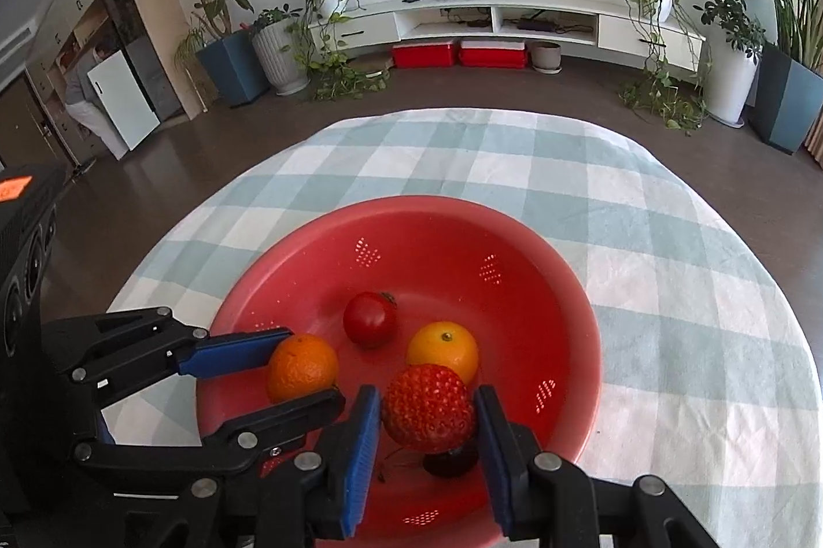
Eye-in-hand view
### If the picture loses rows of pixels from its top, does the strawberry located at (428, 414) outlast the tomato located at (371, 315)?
yes

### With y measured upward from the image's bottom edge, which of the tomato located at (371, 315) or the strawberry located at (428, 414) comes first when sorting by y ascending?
the strawberry

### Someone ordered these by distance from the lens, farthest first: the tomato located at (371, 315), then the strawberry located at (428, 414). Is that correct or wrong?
correct

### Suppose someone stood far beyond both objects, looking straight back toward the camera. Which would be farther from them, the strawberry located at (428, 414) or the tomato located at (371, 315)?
the strawberry

